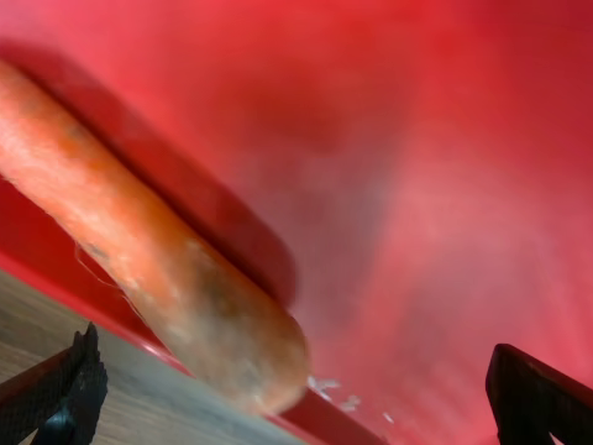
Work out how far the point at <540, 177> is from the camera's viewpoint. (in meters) Its depth is about 0.148 meters.
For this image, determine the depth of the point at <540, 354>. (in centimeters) Roughly 21.9 centimeters from the viewpoint.
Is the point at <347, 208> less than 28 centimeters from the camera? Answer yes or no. Yes.
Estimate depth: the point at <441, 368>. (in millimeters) 207 millimeters from the camera.
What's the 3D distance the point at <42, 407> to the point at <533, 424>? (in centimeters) 9.5 centimeters
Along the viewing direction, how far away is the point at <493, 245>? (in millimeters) That's 163 millimeters.
